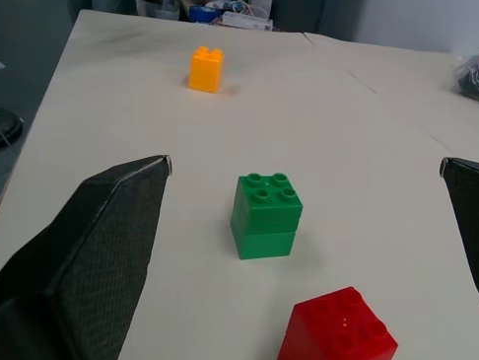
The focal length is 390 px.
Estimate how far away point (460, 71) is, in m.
0.644
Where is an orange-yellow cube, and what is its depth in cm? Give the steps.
Position in the image: (205, 71)
Opposite edges: (203, 90), (208, 50)
Size in the image = √((208 − 203)² + (90 − 50)²) = 40 px
Physical size ≈ 4.3 cm
Distance = focal length × physical size / size in the image = 390 × 4.3 / 40 = 41.9 cm
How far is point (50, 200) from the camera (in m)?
0.231
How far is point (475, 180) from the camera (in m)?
0.087
